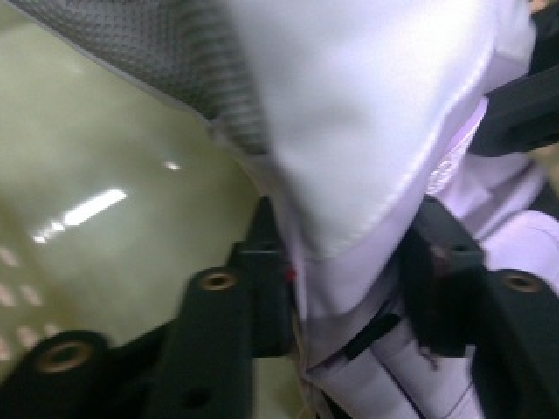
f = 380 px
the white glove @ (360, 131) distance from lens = 7.2 centimeters.
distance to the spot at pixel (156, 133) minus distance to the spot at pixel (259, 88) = 9.8 centimeters.
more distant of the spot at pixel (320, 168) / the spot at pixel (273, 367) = The spot at pixel (273, 367).
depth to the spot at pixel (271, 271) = 7.4 centimeters.
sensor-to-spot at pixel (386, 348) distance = 9.1 centimeters.
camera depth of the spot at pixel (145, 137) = 16.9 centimeters.
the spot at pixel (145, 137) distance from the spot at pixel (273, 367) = 11.1 centimeters.
